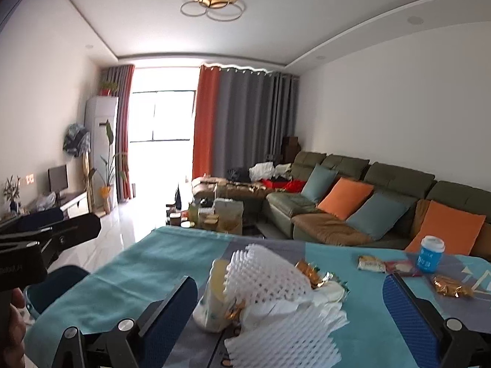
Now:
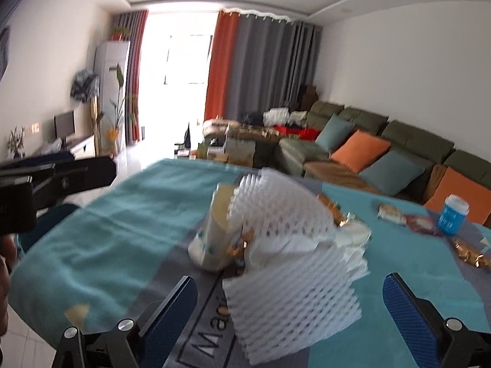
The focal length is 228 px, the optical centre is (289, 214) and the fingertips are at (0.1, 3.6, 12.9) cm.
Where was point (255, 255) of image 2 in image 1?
[248, 319]
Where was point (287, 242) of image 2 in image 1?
[273, 307]
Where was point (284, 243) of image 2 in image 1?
[270, 308]
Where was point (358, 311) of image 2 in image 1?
[338, 355]
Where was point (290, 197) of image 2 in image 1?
[272, 269]
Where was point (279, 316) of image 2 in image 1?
[271, 364]
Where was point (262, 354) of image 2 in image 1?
out of view
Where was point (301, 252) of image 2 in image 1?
[285, 314]
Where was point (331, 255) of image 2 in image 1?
[310, 313]
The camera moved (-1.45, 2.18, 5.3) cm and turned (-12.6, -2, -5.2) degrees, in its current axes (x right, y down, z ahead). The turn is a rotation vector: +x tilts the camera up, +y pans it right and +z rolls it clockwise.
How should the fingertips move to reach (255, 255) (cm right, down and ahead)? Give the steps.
Same point in image 1: (248, 319)
Lens distortion: too large to triangulate
Depth by eye ~ 19.3 cm
Right of the camera = (x - centre x) * depth / focal length = (255 - 289) * 19.3 / 228 = -2.9 cm
Down from the camera = (y - centre y) * depth / focal length = (255 - 214) * 19.3 / 228 = 3.5 cm
Offset = (right, down, depth) - fingertips = (-2.9, 3.5, 19.3) - (0.1, 3.6, 12.9) = (-3.0, -0.1, 6.4) cm
Is that point where the fingertips would close? no
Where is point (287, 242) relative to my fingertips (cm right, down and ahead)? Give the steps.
Same point in image 1: (273, 307)
Lens distortion: too large to triangulate
Depth by eye ~ 19.6 cm
Right of the camera = (x - centre x) * depth / focal length = (287 - 289) * 19.6 / 228 = -0.2 cm
Down from the camera = (y - centre y) * depth / focal length = (242 - 214) * 19.6 / 228 = 2.4 cm
Offset = (right, down, depth) - fingertips = (-0.2, 2.4, 19.6) - (0.1, 3.6, 12.9) = (-0.3, -1.2, 6.7) cm
Is that point where the fingertips would close? no
